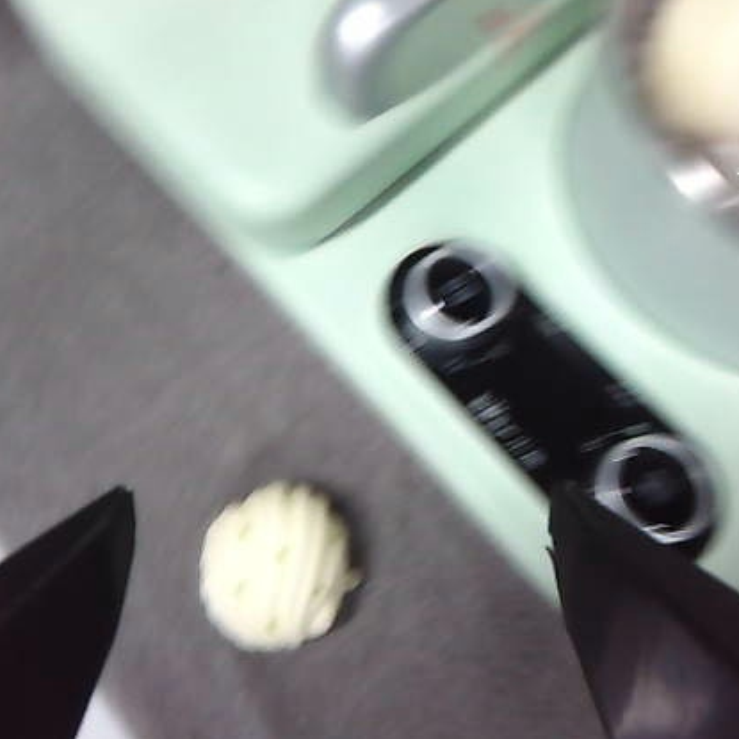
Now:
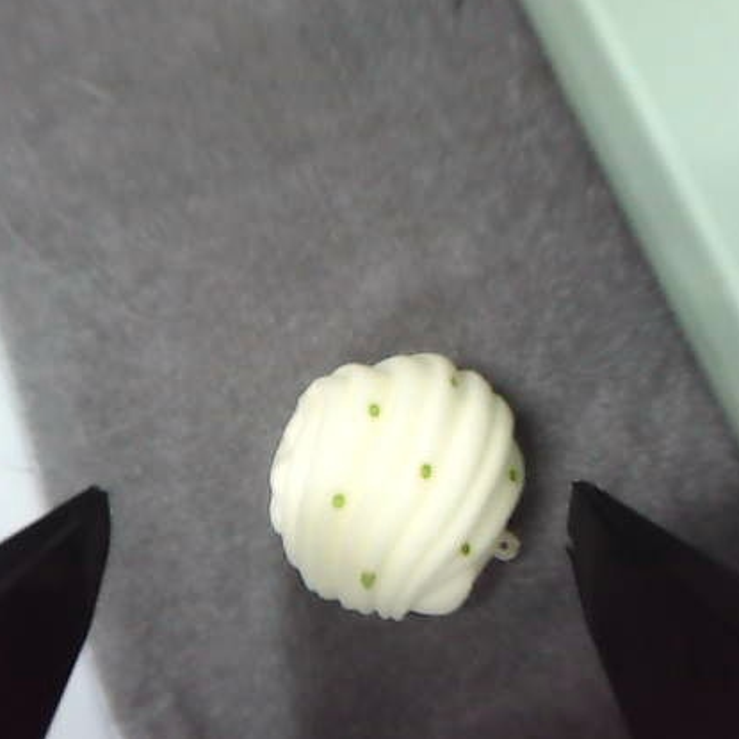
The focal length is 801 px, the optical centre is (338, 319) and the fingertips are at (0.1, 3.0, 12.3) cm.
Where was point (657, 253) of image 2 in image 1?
[360, 399]
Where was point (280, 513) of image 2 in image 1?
[211, 611]
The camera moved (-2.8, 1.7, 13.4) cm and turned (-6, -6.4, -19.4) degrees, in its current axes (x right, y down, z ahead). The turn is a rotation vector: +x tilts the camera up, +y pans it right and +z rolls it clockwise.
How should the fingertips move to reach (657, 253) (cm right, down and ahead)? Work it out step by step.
Same point in image 1: (360, 399)
Lens distortion: small
Corrected for the turn = (360, 399) rotated by (6, 6.4, 19.4) degrees = (434, 334)
Shift in x = 434 - 657 = -223 px
Pixels from centre = 434 - 338 = 96 px
Depth = (focal length × move right - pixels from centre × move ahead) / shift = (801 × (-2.8) - 96 × 13.4) / (-223) = (-2242.8 - 1286.4) / (-223) = -3529.2 / (-223) = 15.8 cm
Right of the camera = (x - centre x) × depth / focal length = (657 - 338) × 15.8 / 801 = 6.3 cm
Down from the camera = (y - centre y) × depth / focal length = (253 - 319) × 15.8 / 801 = -1.3 cm
Offset = (right, down, depth) - fingertips = (6.3, -1.3, 15.8) - (0.1, 3.0, 12.3) = (6.2, -4.3, 3.5) cm
Would the fingertips close on that exact spot? no
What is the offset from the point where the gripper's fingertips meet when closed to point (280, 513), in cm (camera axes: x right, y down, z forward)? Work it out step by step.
Same point in image 1: (211, 611)
Lens distortion: small
Corrected for the turn = (211, 611) rotated by (6, 6.4, 19.4) degrees = (231, 476)
Shift in x = 231 - 280 = -49 px
Pixels from centre = 231 - 338 = -107 px
Depth = (focal length × move right - pixels from centre × move ahead) / shift = (801 × (-2.8) - (-107) × 13.4) / (-49) = (-2242.8 - (-1433.8)) / (-49) = -809 / (-49) = 16.5 cm
Right of the camera = (x - centre x) × depth / focal length = (280 - 338) × 16.5 / 801 = -1.2 cm
Down from the camera = (y - centre y) × depth / focal length = (513 - 319) × 16.5 / 801 = 4.0 cm
Offset = (right, down, depth) - fingertips = (-1.2, 4.0, 16.5) - (0.1, 3.0, 12.3) = (-1.3, 1.0, 4.2) cm
Would the fingertips close on that exact spot? no
